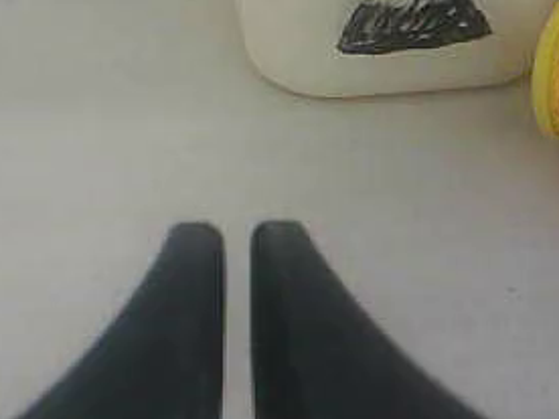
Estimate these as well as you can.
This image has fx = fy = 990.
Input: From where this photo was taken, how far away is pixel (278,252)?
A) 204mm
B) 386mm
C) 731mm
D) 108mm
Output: D) 108mm
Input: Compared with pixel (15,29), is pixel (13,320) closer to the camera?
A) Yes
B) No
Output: A) Yes
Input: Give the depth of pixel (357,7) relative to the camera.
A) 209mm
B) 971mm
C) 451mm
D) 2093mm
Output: C) 451mm
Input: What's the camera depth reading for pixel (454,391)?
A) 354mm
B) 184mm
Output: A) 354mm
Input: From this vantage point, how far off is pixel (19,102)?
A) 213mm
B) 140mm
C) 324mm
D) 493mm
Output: D) 493mm
